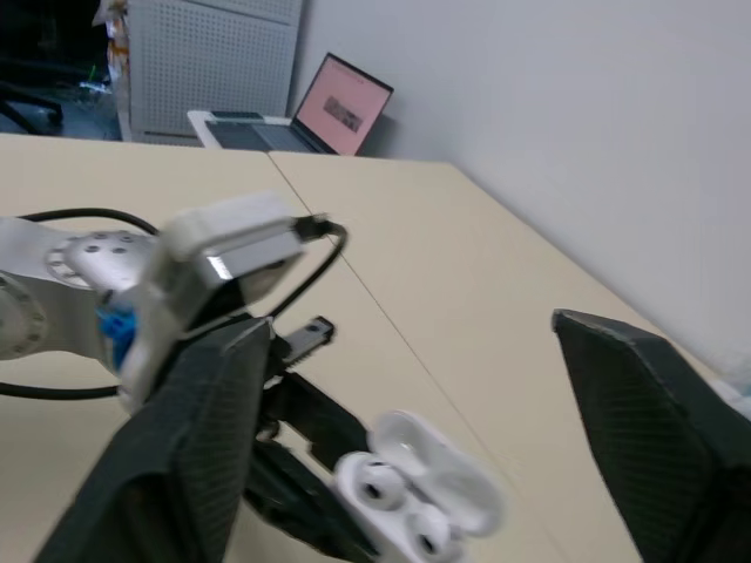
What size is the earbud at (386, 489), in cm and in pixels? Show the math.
Physical size ≈ 1.8 cm
Opposite edges: (358, 473), (404, 500)
Size in pixels = √((404 - 358)² + (500 - 473)²) = 53 px
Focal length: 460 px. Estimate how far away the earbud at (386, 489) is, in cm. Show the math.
Depth = focal length × physical size / size in pixels = 460 × 1.8 / 53 = 15.6 cm
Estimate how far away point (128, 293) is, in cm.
19.7
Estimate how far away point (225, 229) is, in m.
0.144
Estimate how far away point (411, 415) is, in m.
0.160
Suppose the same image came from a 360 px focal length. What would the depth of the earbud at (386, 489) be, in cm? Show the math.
Depth = focal length × physical size / size in pixels = 360 × 1.8 / 53 = 12.2 cm
